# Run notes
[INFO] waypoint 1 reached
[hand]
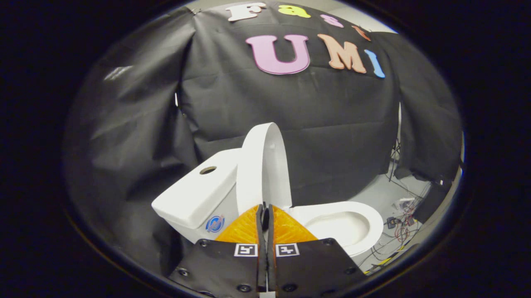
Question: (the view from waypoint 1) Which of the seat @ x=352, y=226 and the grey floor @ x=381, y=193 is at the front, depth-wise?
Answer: The seat.

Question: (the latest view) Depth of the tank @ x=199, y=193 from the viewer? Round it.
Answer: 20 centimeters.

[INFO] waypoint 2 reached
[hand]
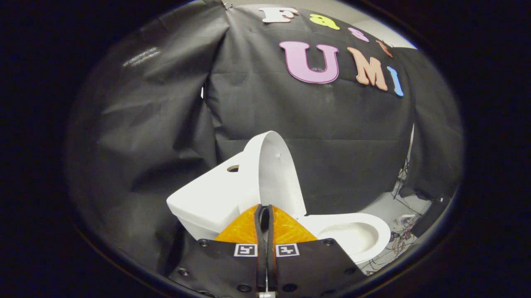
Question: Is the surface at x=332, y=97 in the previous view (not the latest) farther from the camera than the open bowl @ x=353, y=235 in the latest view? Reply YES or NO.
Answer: YES.

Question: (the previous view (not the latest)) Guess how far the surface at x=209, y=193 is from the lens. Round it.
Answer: 20 centimeters.

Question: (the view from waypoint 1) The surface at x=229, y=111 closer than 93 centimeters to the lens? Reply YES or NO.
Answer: YES.

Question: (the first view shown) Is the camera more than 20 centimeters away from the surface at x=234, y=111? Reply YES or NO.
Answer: YES.

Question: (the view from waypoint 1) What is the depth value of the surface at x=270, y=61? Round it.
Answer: 50 centimeters.

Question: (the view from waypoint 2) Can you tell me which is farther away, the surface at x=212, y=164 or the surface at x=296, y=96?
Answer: The surface at x=296, y=96.

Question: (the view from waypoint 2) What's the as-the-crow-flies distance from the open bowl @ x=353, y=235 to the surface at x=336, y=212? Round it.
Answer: 42 centimeters.

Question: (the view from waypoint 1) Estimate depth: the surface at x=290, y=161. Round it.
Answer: 69 centimeters.

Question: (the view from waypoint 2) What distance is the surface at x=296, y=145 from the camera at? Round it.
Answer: 63 centimeters.

